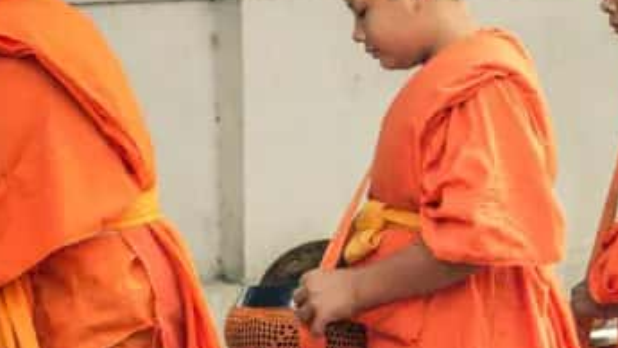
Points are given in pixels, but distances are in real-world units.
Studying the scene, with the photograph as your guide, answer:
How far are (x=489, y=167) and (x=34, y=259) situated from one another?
3.97 ft

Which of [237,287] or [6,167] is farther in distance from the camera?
[237,287]

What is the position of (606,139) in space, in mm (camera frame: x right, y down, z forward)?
(977, -115, 15978)

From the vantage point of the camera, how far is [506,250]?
1062 centimetres

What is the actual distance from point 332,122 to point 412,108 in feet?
14.5

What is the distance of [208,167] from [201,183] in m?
0.06

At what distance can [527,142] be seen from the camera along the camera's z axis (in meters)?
10.8

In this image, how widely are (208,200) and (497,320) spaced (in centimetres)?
419

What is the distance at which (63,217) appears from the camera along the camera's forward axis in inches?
390

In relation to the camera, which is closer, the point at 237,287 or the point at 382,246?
the point at 382,246

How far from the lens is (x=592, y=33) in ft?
52.2

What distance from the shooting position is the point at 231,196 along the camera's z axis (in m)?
15.1

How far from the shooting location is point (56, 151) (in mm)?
9926

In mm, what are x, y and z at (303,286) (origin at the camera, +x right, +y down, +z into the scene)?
(-12, 250, 10872)

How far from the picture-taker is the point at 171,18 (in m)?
15.0

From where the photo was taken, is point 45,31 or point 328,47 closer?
point 45,31

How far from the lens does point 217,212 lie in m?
15.2

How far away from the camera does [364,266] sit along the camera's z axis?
10.9 meters

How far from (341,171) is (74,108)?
525 cm

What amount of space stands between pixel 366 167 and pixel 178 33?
2.67 ft

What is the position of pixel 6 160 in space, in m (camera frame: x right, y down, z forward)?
(-0.61, -0.03, 9.91)
